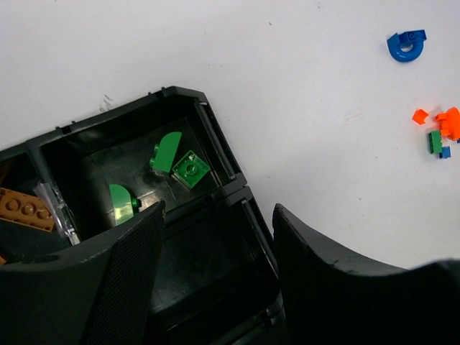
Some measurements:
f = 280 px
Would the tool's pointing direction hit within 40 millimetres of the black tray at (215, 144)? No.
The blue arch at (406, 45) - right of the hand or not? Yes.
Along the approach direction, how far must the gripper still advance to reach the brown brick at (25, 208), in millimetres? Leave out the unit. 78
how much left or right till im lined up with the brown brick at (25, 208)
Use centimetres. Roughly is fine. left: 22
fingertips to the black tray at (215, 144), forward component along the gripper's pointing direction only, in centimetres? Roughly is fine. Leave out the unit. 14
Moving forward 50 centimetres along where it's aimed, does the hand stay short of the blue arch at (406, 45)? No.
